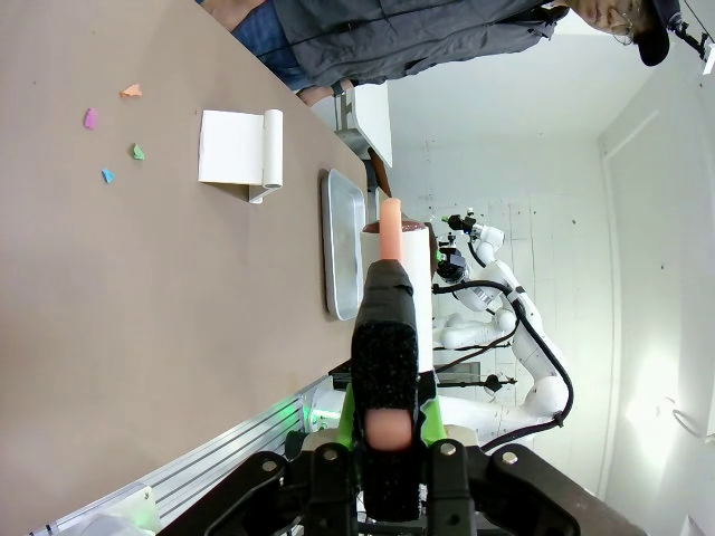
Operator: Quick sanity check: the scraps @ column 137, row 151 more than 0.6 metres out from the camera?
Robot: no
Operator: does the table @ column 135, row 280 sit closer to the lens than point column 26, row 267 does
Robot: no
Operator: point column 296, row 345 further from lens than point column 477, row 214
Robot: no
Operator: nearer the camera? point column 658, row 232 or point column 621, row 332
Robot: point column 658, row 232
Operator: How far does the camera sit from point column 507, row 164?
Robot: 3.535 metres
